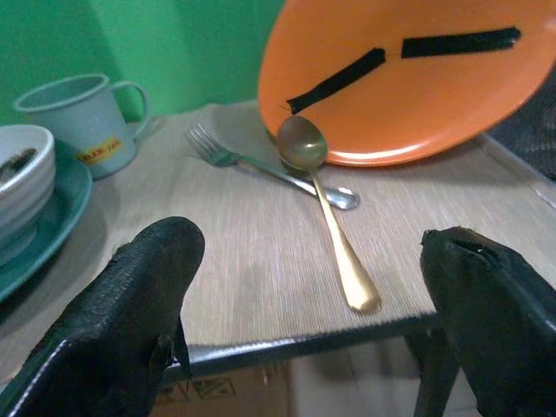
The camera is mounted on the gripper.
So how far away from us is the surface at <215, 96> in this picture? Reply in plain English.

The surface at <215, 96> sits about 42.5 centimetres away.

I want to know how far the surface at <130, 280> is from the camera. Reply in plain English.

Estimated at 6.7 centimetres.

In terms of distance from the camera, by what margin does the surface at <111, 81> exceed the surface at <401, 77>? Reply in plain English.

Roughly 11.2 centimetres.

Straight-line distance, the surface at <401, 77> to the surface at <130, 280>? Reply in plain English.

28.2 centimetres or so.

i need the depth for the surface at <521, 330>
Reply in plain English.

Looks like 6.2 centimetres.

